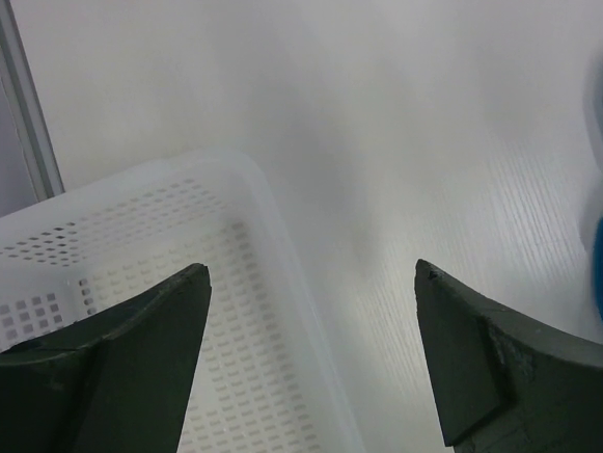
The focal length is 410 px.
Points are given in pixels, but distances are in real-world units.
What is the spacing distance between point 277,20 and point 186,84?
0.104 metres

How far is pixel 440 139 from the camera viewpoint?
356mm

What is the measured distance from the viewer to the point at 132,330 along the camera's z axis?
8.7cm

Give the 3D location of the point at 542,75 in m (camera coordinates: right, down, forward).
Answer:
(0.211, -0.133, 0.347)

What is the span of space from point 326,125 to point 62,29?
27.5cm

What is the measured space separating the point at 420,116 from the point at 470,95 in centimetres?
4.8

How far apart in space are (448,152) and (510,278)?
0.406 ft

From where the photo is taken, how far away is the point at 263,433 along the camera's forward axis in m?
0.370

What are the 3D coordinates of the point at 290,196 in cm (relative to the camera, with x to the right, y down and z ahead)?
(-1.0, -2.7, 37.0)

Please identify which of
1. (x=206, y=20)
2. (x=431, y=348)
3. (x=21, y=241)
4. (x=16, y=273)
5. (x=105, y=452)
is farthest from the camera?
(x=206, y=20)

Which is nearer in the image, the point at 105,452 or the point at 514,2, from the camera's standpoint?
the point at 105,452

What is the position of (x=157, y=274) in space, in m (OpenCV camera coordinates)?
(-0.134, 0.045, 0.379)

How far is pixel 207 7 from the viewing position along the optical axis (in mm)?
376

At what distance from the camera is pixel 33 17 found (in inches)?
15.50

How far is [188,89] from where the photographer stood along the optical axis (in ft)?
1.241

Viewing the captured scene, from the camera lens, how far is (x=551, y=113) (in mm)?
347

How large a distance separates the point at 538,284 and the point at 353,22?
285 millimetres

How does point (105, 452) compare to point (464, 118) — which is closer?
point (105, 452)

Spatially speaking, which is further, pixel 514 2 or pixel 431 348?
pixel 514 2

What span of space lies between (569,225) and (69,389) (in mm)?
392

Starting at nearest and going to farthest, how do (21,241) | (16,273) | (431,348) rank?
(431,348) → (21,241) → (16,273)

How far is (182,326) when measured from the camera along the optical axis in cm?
11.8

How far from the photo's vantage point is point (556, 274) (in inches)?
13.72
